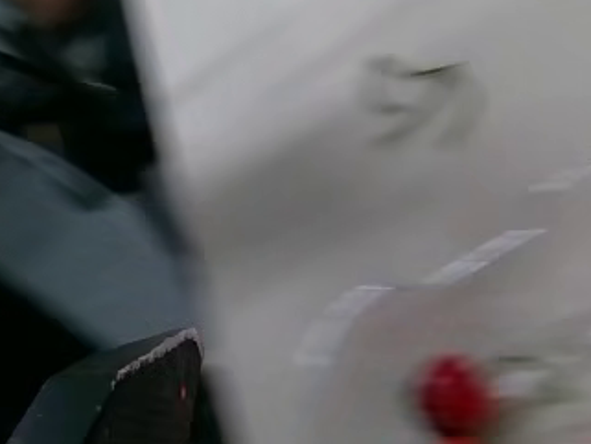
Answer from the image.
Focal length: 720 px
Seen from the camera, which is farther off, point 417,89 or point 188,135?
Point 188,135.
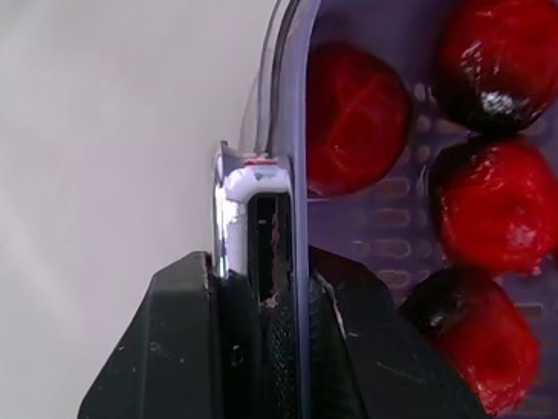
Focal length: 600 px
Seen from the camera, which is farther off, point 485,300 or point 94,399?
Point 485,300.
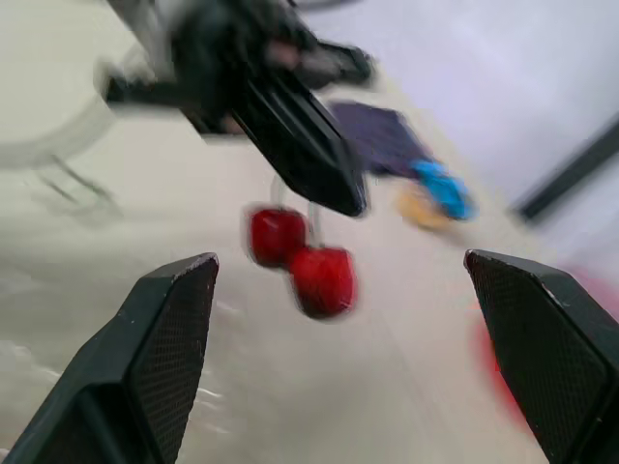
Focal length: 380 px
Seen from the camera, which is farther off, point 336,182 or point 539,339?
Point 336,182.
